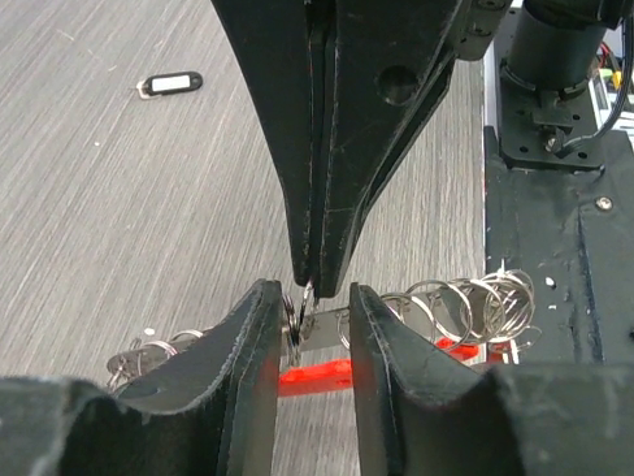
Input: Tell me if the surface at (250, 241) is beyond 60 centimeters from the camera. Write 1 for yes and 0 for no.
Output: 0
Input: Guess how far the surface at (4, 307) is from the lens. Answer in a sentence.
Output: The depth of the surface at (4, 307) is 30.8 centimeters.
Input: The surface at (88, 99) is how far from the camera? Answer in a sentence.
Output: Relative to the camera, the surface at (88, 99) sits at a depth of 42.2 centimeters.
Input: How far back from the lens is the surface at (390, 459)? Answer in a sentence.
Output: Along the camera's viewing axis, the surface at (390, 459) is 6.9 centimeters out.
